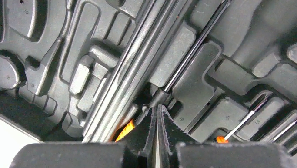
### How far is the long black screwdriver at column 197, row 39 from where the picture was taken? Roughly is fine. Don't use digits.
five inches

### Report the depth value at the spot at pixel column 4, row 132. Roughly is fine. Don't use digits.
nine inches

### Find the depth of the spot at pixel column 265, row 88. Roughly is fine. Don't use digits.
five inches

